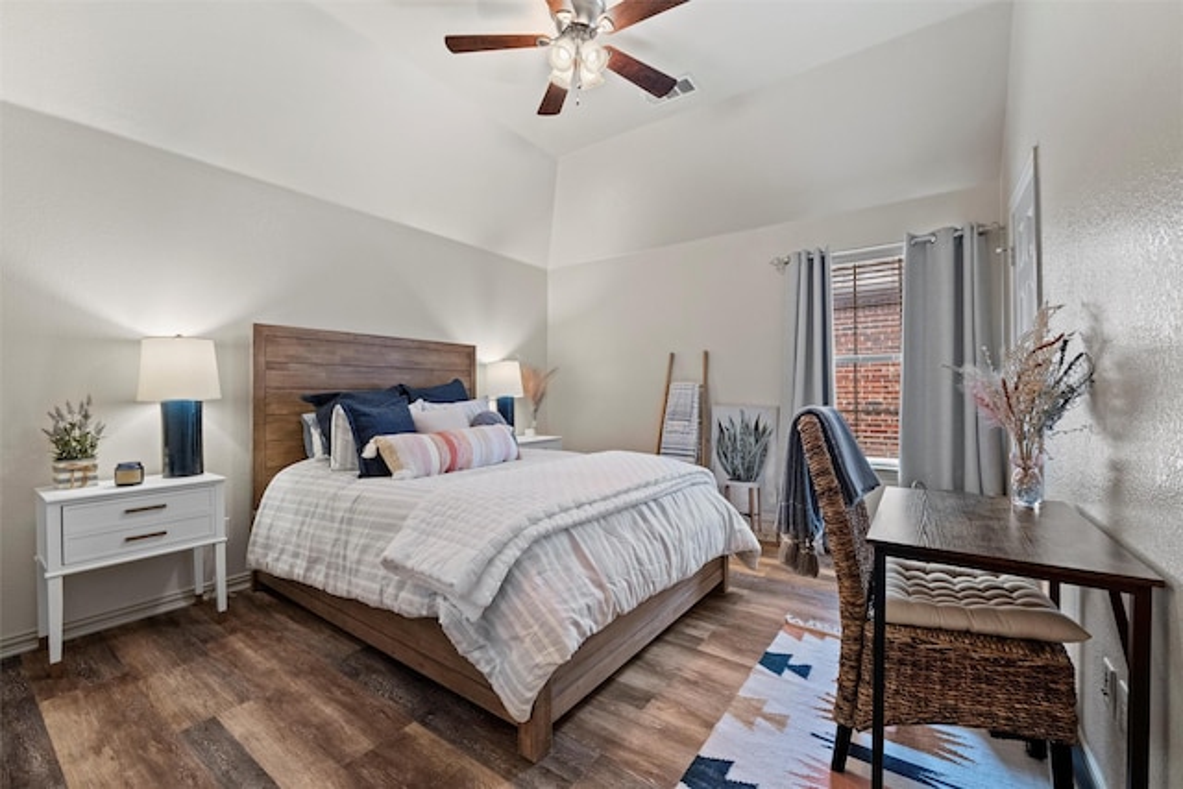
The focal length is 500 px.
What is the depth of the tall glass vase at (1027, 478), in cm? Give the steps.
Endpoints: (1028, 440), (1028, 508)
True span ≈ 22.2 cm
Span in pixels = 508 - 440 = 68 px
Distance from the camera = focal length × true span / span in pixels = 500 × 22.2 / 68 = 163.2 cm
